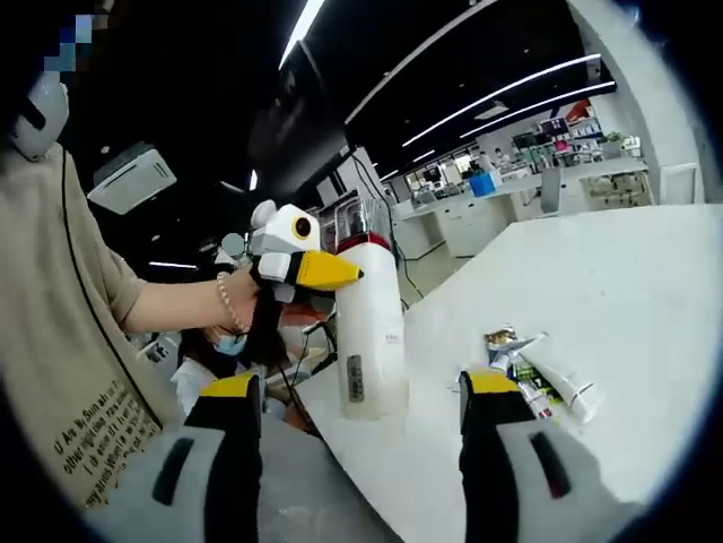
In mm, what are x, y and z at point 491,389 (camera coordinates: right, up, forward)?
(57, -51, 81)

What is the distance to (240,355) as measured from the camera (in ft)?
1.95

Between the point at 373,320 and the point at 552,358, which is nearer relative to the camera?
the point at 373,320

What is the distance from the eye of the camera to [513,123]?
13.166ft

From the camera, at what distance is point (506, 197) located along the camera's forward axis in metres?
2.42

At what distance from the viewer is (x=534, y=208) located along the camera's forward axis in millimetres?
2514

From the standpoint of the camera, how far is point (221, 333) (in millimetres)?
507

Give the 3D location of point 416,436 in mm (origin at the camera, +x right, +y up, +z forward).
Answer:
(82, -235, 273)

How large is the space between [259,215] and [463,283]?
61.7 cm

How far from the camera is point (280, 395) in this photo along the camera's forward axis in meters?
0.72

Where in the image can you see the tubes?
(565,380)

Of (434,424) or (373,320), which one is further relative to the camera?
(434,424)

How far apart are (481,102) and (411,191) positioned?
2.81 meters

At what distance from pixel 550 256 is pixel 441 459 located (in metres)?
0.63

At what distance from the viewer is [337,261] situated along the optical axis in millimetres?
157

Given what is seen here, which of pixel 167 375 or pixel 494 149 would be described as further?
pixel 494 149

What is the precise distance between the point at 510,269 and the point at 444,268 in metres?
2.47

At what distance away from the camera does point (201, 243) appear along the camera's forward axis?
4.62m
